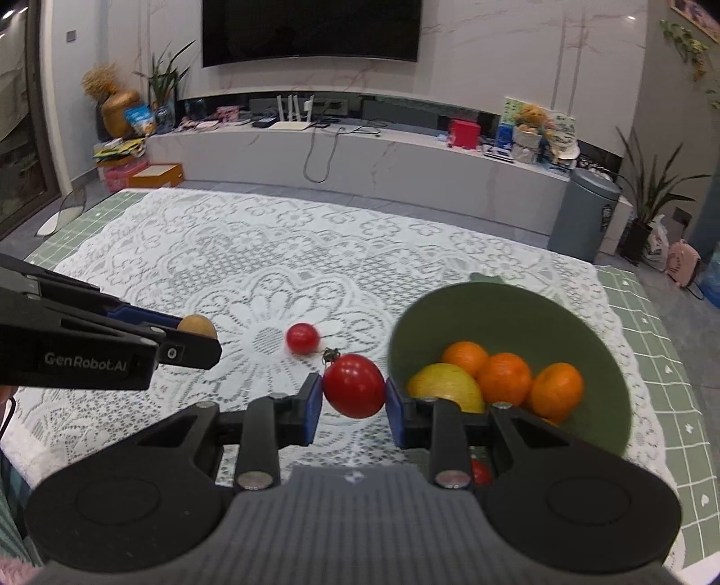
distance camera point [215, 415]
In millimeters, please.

87 mm.

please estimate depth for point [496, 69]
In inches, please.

49.0 in.

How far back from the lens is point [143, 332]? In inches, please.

4.9 in.

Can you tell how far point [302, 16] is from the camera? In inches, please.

47.3 in.

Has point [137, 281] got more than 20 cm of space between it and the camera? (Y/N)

Y.

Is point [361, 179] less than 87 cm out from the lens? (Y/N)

N.

